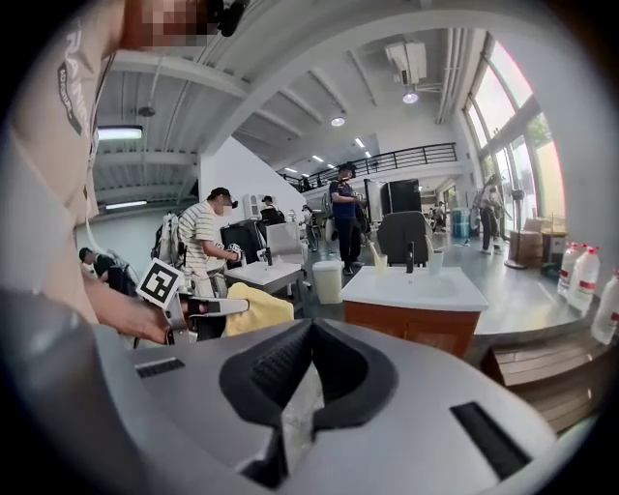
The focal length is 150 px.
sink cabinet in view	Yes.
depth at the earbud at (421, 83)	Not in this picture.
